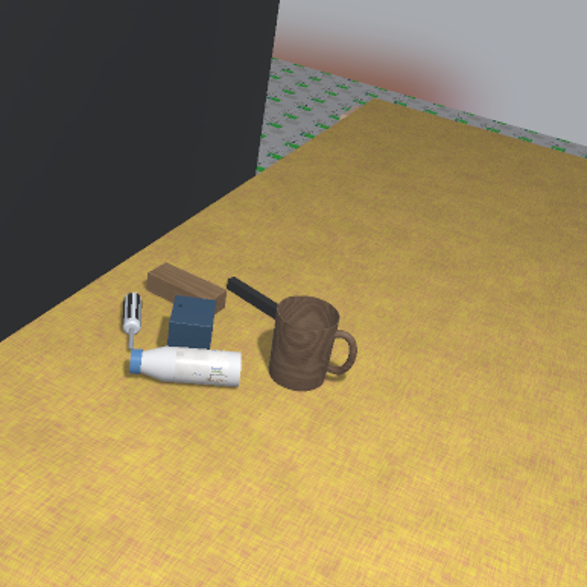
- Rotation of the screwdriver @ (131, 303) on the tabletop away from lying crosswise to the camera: 81°
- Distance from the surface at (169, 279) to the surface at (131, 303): 2.9 in
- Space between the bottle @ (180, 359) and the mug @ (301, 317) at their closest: 1.6 in
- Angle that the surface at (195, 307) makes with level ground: 0°
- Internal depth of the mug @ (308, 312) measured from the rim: 3.6 in
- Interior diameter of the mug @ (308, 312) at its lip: 3.0 in
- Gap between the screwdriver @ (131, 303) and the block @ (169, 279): 1.4 in
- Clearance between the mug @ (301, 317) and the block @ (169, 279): 4.7 in
